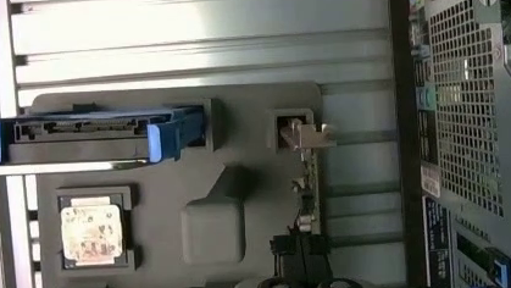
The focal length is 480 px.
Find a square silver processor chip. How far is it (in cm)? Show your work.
Location: (93, 232)
Edges: (89, 198), (94, 265)
Size in the image = sqrt((94 - 89)^2 + (265 - 198)^2) = 67 px
True size ≈ 4.9 cm
Distance = focal length * true size / size in the image = 480 * 4.9 / 67 = 35.1 cm
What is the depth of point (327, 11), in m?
0.368
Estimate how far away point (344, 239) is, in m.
0.372
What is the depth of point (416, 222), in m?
0.356
